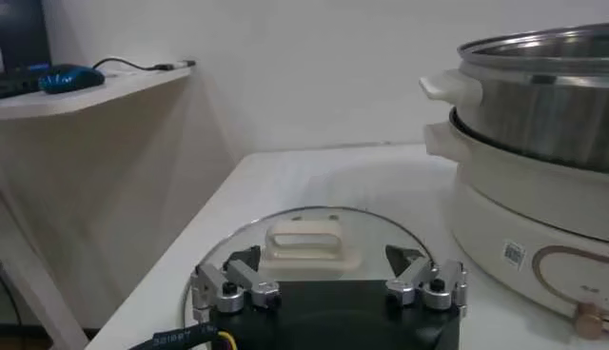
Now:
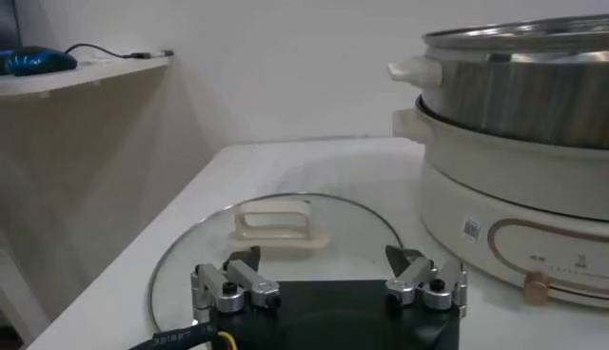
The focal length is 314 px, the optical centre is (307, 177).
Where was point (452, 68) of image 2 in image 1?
[493, 89]
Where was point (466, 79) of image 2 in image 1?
[510, 100]
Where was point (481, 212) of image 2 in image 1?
[525, 237]
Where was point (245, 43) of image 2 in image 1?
[266, 51]
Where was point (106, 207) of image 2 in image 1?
[131, 214]
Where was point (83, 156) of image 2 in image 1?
[109, 165]
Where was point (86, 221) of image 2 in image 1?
[112, 227]
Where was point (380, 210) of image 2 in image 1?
[409, 225]
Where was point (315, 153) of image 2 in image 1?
[338, 162]
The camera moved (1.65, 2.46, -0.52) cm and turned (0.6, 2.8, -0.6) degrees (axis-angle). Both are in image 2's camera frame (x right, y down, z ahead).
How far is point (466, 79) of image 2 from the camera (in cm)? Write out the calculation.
Same point in image 1: (510, 100)
Lens distortion: small
Without the rotation = (510, 100) rotated by (-0.6, -2.8, 0.6) degrees = (489, 108)
Disparity in y = 108 − 79 = 29 px
Pixels from centre = 108 − 177 = -69 px
Depth = (focal length × move down − pixels from centre × move ahead) ÷ disparity = (314 × 2.46 − (-69) × (-0.52)) ÷ 29 = (772.44 − 35.88) ÷ 29 = 736.56 ÷ 29 = 25.4 cm
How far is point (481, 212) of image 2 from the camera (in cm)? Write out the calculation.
Same point in image 1: (525, 237)
Lens distortion: small
Without the rotation = (525, 237) rotated by (-0.6, -2.8, 0.6) degrees = (503, 241)
Disparity in y = 241 − 212 = 29 px
Pixels from centre = 241 − 177 = 64 px
Depth = (focal length × move down − pixels from centre × move ahead) ÷ disparity = (314 × 2.46 − 64 × (-0.52)) ÷ 29 = (772.44 − (-33.28)) ÷ 29 = 805.72 ÷ 29 = 27.8 cm
